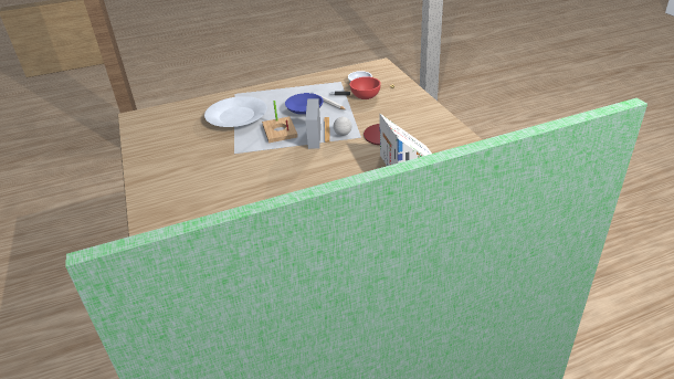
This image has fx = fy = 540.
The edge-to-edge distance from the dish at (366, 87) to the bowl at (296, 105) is 0.081 m.
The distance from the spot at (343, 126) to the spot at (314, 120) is 0.080 m.
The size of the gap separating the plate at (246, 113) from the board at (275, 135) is 0.010 m.
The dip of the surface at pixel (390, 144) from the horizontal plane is 90 deg.
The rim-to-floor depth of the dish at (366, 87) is 0.030 m.
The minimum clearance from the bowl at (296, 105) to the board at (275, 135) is 0.015 m.
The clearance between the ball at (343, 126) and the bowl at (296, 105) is 0.086 m.
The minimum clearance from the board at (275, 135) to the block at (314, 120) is 0.026 m.
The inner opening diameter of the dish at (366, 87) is 0.073 m.
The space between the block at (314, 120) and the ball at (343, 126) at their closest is 0.030 m.
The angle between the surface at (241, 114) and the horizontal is 0 deg.
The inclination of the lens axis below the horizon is 38 deg.
